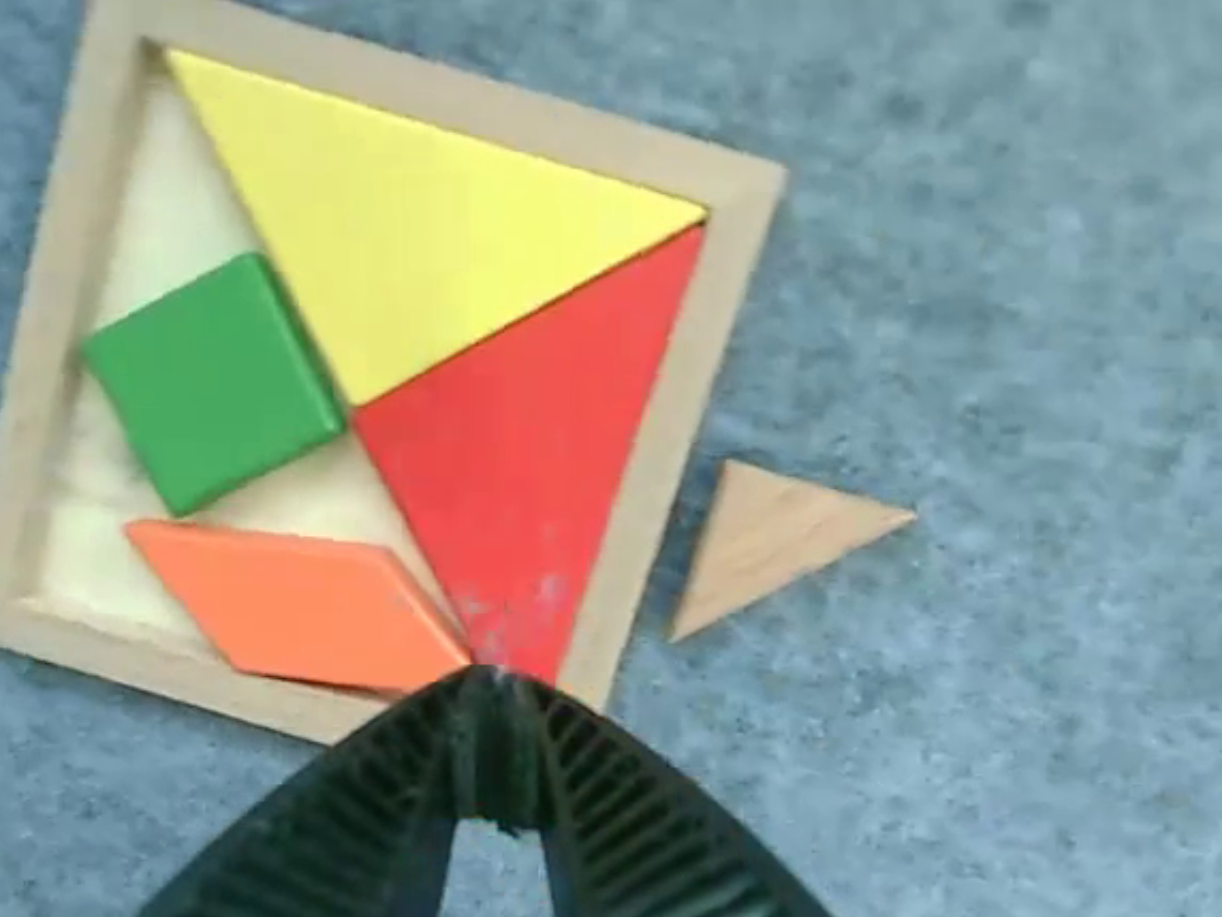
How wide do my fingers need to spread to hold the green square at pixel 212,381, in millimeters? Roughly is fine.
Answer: 37 mm.
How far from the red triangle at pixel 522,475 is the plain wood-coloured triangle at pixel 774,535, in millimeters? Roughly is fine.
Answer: 45 mm.
